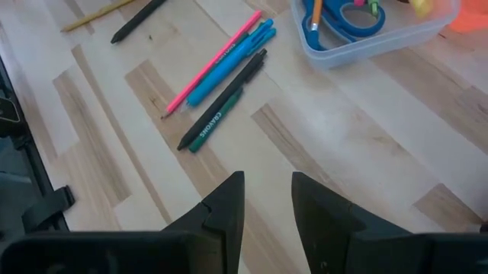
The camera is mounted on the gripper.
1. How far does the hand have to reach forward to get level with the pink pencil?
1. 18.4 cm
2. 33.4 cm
1
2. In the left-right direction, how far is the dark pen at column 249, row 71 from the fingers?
left: 0.5 cm
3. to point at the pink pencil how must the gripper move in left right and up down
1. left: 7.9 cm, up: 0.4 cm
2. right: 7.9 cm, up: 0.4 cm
1
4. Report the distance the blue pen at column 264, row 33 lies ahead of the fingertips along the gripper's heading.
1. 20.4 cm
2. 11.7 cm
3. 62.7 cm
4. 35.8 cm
1
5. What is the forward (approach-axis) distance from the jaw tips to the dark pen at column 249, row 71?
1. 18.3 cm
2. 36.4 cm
1
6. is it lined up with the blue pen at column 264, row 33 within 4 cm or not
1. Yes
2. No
2
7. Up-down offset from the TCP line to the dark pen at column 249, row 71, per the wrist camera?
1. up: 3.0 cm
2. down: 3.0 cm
1
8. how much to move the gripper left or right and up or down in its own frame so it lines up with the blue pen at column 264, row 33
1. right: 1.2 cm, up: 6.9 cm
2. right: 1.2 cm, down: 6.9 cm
1
